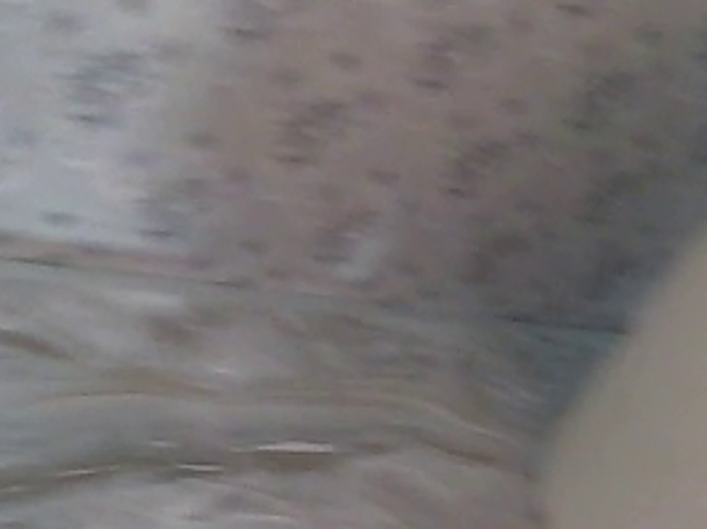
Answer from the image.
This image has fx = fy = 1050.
Need depth of pixel (314, 38) from the camera. Report lengths in centimetres. Roughly is fine. Number only.
55
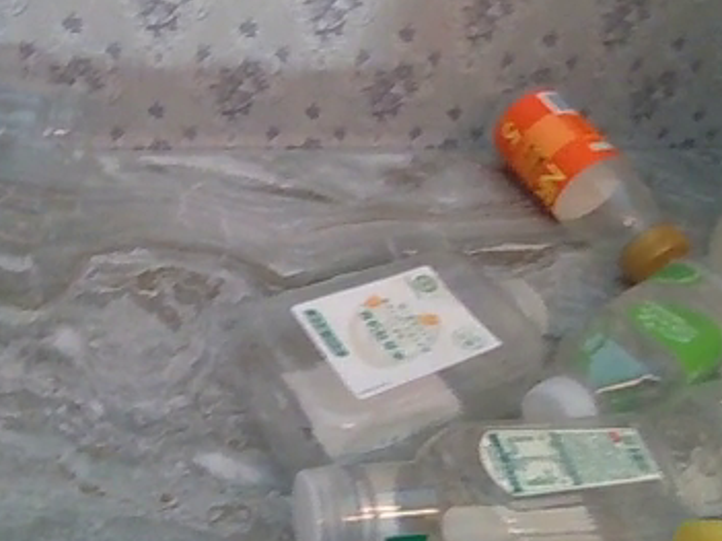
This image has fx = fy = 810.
Need depth of pixel (112, 75) from the camera. Report lengths in centimetres. Roughly is fine. Number only.
53
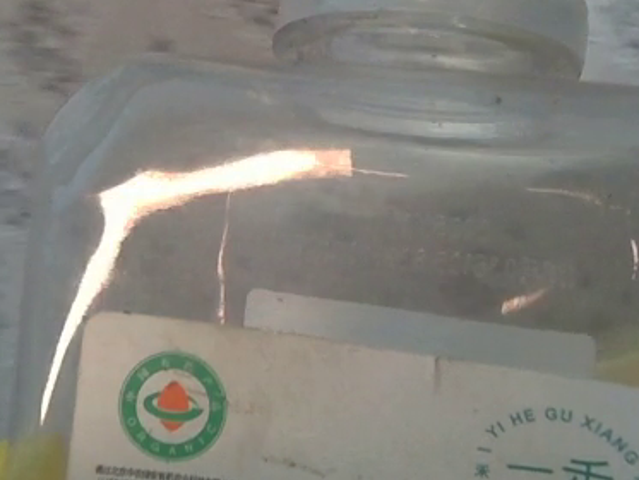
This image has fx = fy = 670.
Need depth of pixel (33, 47) from the camera. Report lengths in centimetres. Roughly is fine. Number only.
33
